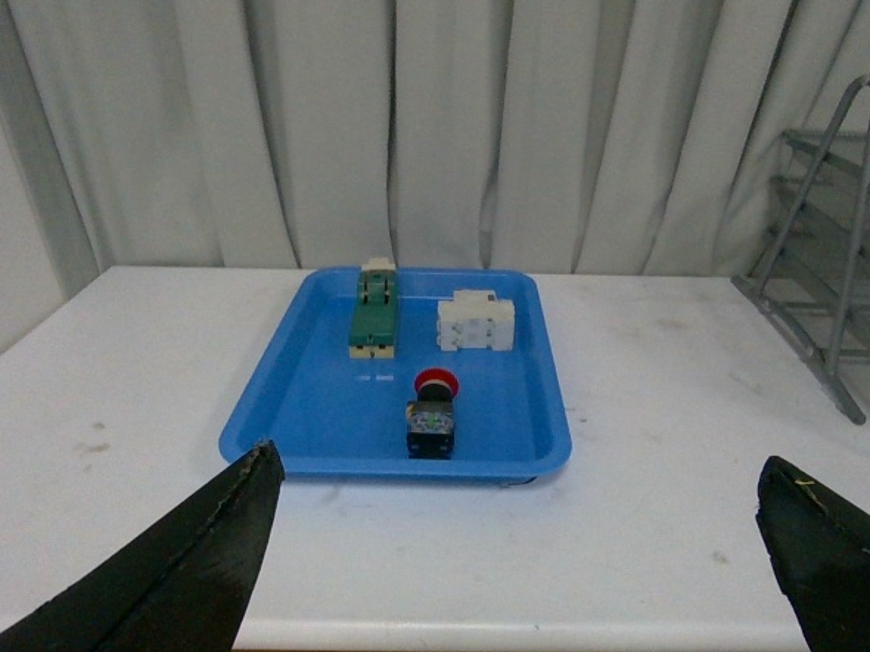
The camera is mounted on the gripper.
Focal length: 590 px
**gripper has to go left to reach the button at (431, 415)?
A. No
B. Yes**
B. Yes

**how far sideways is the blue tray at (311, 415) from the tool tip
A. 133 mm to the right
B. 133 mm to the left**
B. 133 mm to the left

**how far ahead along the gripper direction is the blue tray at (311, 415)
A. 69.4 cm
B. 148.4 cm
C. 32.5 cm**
C. 32.5 cm

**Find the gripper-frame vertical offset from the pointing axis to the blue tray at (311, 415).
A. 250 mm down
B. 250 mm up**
A. 250 mm down

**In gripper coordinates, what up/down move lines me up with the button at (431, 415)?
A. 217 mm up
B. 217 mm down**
B. 217 mm down

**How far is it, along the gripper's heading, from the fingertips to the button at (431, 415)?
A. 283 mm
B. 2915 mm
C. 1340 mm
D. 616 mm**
A. 283 mm

